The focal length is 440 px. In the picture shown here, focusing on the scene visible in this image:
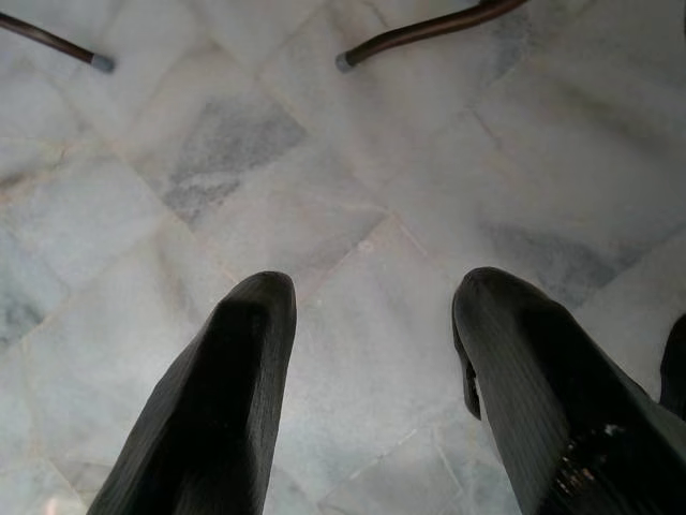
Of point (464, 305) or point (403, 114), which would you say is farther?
point (403, 114)

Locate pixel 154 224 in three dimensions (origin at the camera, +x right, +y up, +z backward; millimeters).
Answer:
(-318, 53, -736)

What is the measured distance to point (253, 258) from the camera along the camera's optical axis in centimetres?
70.0

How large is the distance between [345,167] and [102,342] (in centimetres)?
50.5

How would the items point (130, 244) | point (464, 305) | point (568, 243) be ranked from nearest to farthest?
point (464, 305) < point (568, 243) < point (130, 244)

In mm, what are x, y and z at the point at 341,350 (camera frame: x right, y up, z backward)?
(-6, -142, -669)

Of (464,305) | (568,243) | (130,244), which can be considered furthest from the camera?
(130,244)

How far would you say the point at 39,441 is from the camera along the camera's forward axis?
760mm

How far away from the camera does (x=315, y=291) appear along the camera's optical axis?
681 mm

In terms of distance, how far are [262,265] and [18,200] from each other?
0.494m

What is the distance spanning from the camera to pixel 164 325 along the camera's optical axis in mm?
725

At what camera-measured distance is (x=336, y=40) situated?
2.267 feet

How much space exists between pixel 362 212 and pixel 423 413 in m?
0.311

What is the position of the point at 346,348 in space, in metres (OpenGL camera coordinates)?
(0.002, -0.139, -0.668)

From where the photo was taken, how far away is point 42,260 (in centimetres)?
78.1

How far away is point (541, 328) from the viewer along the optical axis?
0.070 meters

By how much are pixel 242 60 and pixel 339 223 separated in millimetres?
317

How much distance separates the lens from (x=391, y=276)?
26.08 inches

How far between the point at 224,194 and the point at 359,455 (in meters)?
0.457

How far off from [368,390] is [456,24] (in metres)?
0.541

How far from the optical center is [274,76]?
2.322 feet

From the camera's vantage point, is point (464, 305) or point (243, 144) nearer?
point (464, 305)
